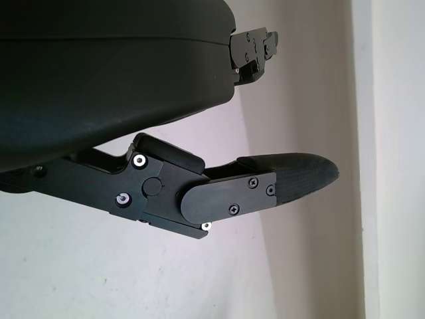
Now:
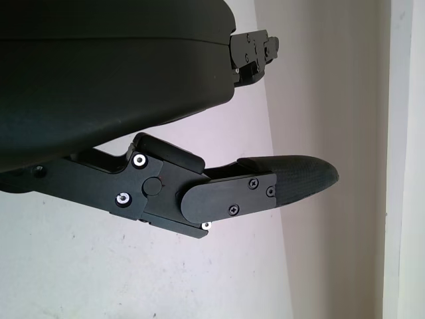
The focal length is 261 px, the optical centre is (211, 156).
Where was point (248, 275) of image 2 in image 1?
[236, 302]
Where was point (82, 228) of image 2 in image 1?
[64, 278]
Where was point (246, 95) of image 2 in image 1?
[226, 123]
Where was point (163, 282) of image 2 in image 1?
out of view
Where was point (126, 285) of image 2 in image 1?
out of view
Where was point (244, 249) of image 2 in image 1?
[232, 276]
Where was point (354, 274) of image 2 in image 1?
[341, 291]
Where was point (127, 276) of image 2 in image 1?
out of view
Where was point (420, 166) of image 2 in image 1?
[395, 185]
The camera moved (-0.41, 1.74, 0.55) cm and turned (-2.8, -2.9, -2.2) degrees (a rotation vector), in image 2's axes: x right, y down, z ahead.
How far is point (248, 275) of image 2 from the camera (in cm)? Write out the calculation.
Match in image 1: (236, 302)
Lens distortion: small
Without the rotation = (236, 302) rotated by (2.8, 2.9, 2.2) degrees = (243, 288)
Disparity in y = 288 - 275 = 13 px
Pixels from centre = 288 - 156 = 132 px
Depth = (focal length · move down - pixels from centre · move ahead) / disparity = (261 · 1.74 - 132 · 0.55) / 13 = (454.14 - 72.6) / 13 = 381.54 / 13 = 29.3 cm
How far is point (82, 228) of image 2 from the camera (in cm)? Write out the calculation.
Match in image 1: (64, 278)
Lens distortion: small
Without the rotation = (64, 278) rotated by (2.8, 2.9, 2.2) degrees = (80, 255)
Disparity in y = 255 - 228 = 27 px
Pixels from centre = 255 - 156 = 99 px
Depth = (focal length · move down - pixels from centre · move ahead) / disparity = (261 · 1.74 - 99 · 0.55) / 27 = (454.14 - 54.45) / 27 = 399.69 / 27 = 14.8 cm
